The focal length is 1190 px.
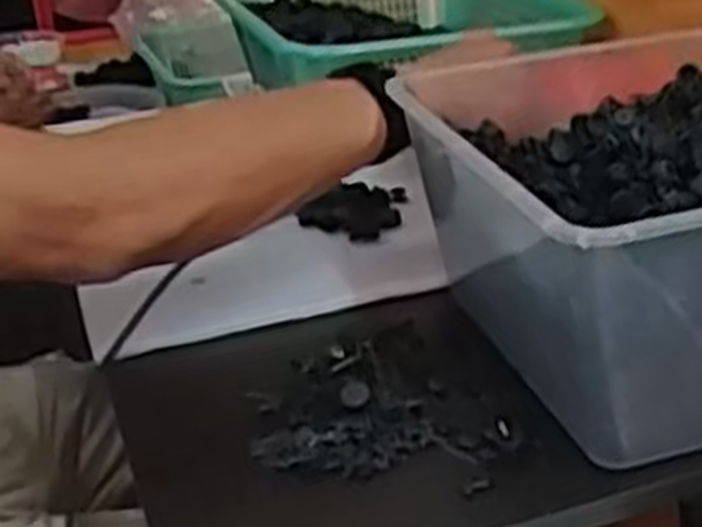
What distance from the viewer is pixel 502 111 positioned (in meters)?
0.840

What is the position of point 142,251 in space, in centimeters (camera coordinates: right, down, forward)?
(-11.8, -0.6, 69.9)

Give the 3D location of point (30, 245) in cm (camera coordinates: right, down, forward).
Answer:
(-17.5, -0.9, 68.1)

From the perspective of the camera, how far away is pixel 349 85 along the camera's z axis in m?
0.764

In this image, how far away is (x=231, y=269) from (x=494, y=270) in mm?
212

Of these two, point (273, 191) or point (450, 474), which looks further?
point (273, 191)

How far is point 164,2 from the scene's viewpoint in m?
2.687

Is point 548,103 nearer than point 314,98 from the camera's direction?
No

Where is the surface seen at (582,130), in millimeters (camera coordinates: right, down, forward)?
(152, -87, 780)

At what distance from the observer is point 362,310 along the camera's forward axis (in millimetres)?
796

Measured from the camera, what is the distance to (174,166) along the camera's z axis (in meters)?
0.692

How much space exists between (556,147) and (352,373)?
0.209m

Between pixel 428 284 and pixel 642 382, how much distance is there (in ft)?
0.855

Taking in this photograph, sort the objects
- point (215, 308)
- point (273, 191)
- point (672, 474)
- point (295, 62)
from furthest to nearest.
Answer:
point (295, 62) > point (215, 308) > point (273, 191) > point (672, 474)

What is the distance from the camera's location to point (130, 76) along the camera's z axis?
215.9 centimetres

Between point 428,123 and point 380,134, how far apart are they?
31 millimetres

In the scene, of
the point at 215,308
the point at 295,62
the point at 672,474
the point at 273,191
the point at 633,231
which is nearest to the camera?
the point at 633,231

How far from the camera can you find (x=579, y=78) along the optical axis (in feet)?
2.744

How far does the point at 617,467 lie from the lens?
0.595 m

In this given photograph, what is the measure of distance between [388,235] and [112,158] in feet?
0.830

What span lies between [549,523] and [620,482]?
0.149ft

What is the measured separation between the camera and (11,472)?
92.1cm
